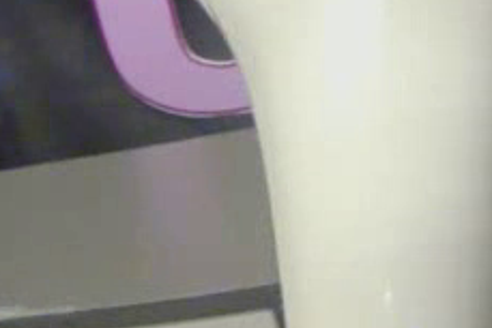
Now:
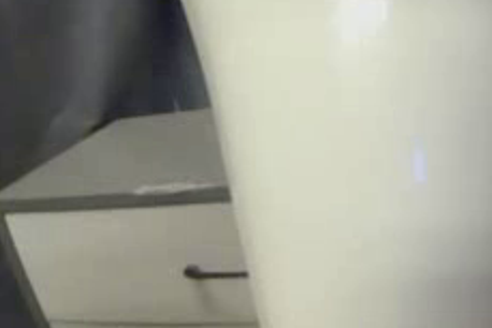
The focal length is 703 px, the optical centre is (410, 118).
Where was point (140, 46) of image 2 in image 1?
out of view
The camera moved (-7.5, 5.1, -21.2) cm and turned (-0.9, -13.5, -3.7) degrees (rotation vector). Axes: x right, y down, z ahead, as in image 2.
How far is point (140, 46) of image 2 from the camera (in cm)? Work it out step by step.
In image 1: out of view, so can't triangulate
Estimated depth ~ 89.9 cm
